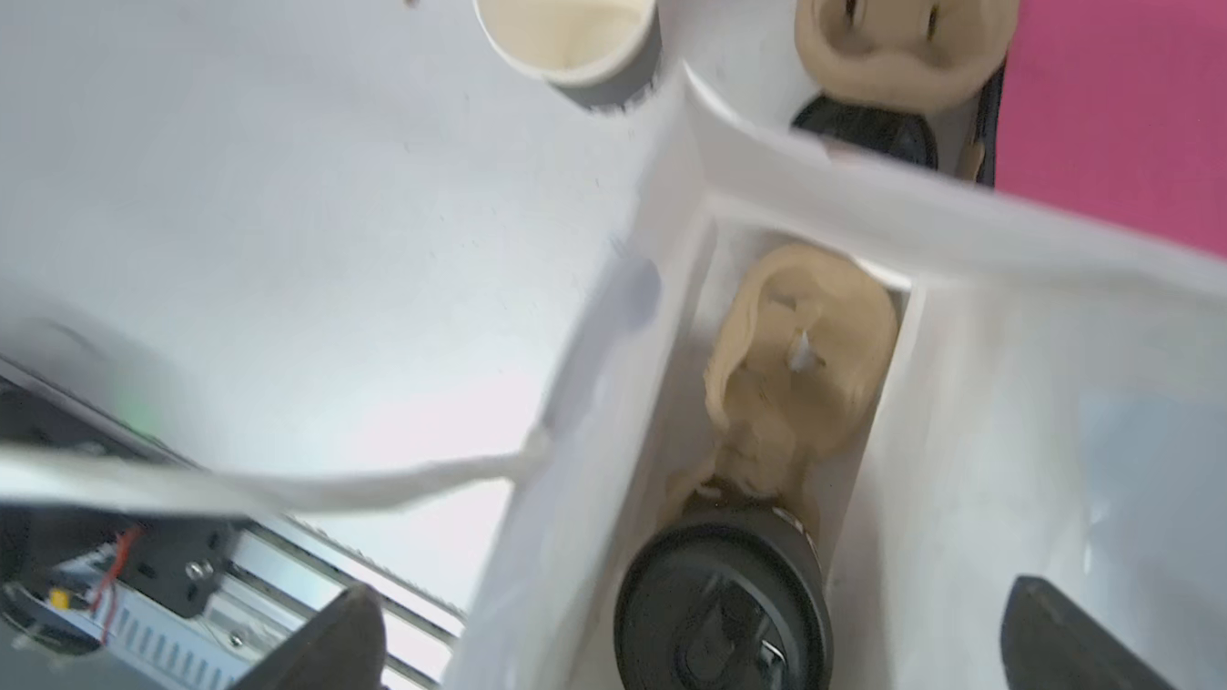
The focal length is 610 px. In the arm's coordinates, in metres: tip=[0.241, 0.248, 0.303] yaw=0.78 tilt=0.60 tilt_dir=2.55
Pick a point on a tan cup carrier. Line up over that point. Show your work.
Tan cup carrier: pixel (798, 357)
Where the gripper would land: (722, 421)
Error right in the image ≈ 0.044 m
Error up in the image ≈ 0.036 m
Image right, in the arm's axes = (cos(yaw), sin(yaw)) = (cos(0.78), sin(0.78)) = (0.711, 0.703)
Image up, in the arm's axes = (-sin(yaw), cos(yaw)) = (-0.703, 0.711)
Move = error right × image right + error up × image up = 0.044 × (0.711, 0.703) + 0.036 × (-0.703, 0.711) = (0.006, 0.057) m
Goal = tip + move = (0.241, 0.248) + (0.006, 0.057) = (0.247, 0.305) m
Distance to move = √(0.006² + 0.057²) = 0.057 m
Already lined up (within 0.02 m)? 0.057 ≥ 0.02, so no
